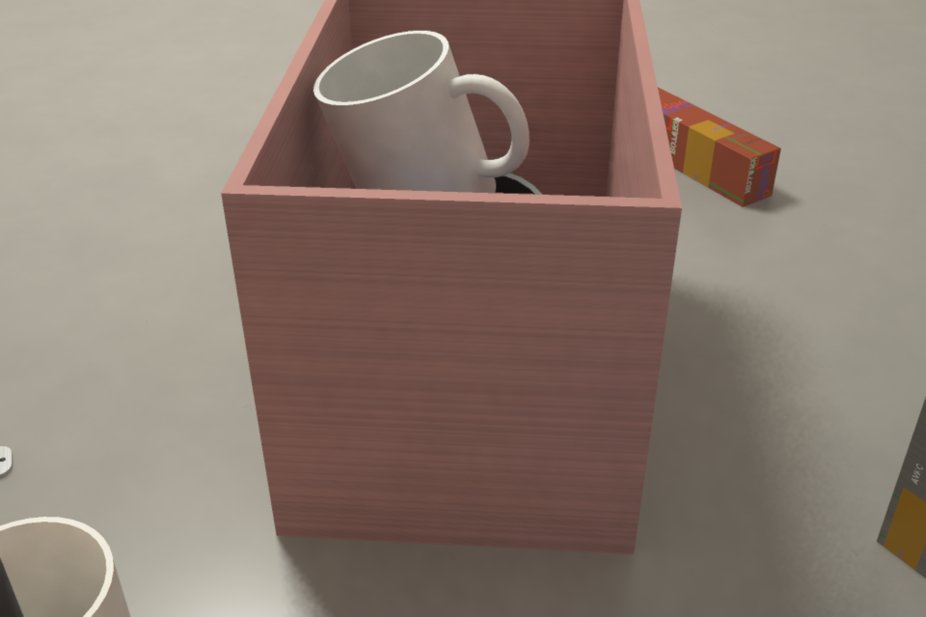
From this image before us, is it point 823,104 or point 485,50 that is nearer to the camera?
point 485,50

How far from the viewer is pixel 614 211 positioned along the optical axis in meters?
0.440

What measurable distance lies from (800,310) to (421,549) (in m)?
0.352

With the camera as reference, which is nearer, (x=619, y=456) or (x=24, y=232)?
(x=619, y=456)

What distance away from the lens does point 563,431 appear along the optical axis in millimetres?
516

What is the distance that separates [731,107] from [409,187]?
0.571 meters

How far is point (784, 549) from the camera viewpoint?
56.7cm

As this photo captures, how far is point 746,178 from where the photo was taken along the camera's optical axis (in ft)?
2.815

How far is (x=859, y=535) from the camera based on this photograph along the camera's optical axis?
57.6 cm

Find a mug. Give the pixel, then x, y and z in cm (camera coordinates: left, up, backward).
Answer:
[414, 117], at (2.6, 10.2, -54.8)

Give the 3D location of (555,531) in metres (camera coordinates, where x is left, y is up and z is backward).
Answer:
(-0.050, -0.122, -0.559)

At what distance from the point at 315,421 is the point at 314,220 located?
0.395 feet

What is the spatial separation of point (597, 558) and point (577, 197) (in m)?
0.222

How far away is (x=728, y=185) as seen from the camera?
0.878 m

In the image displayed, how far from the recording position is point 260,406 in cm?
52.1

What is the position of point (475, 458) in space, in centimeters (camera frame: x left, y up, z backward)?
(-0.6, -7.8, -53.1)

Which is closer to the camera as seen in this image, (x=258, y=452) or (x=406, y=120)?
(x=406, y=120)

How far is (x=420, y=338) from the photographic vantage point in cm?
48.8
